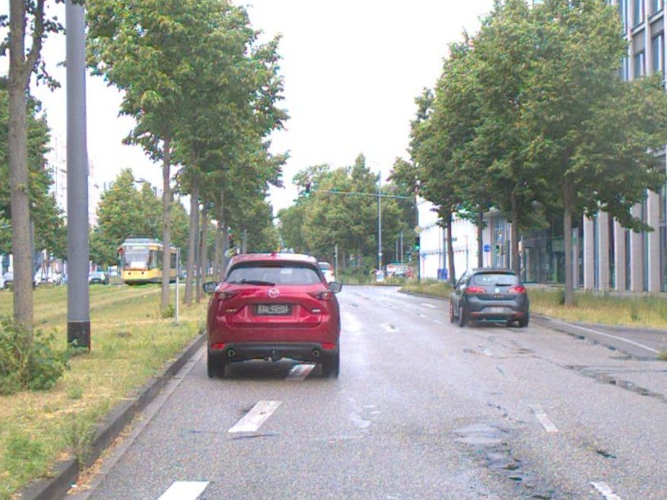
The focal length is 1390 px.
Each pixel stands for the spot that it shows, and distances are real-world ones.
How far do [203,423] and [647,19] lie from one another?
66.5 m

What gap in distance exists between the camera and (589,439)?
40.5 ft

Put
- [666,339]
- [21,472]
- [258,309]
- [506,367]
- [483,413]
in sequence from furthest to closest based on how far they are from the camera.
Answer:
[666,339], [506,367], [258,309], [483,413], [21,472]

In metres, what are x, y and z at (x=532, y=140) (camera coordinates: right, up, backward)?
(6.38, 3.35, -44.71)

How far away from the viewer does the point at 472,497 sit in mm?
9127

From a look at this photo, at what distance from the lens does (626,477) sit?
10.2 metres

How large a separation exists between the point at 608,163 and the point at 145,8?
1650 cm

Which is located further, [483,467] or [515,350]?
[515,350]

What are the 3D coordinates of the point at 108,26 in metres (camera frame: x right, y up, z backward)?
(-5.60, 5.31, -34.56)

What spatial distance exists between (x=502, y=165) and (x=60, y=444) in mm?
43399

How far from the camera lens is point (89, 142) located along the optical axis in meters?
20.4

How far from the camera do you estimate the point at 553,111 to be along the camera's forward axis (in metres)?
43.3

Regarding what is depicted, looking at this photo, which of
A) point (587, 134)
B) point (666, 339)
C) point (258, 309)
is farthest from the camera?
point (587, 134)

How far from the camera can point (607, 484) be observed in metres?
9.72

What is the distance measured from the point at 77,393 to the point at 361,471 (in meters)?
4.53

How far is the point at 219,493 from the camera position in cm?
931

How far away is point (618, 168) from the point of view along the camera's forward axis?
43.0m

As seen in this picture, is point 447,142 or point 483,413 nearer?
point 483,413

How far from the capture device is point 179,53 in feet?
111

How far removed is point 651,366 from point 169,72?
54.3 feet

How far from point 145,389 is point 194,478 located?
539 cm

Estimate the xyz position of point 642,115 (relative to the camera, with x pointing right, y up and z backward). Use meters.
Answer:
(9.47, 3.92, -42.75)

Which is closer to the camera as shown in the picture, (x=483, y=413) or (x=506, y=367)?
(x=483, y=413)
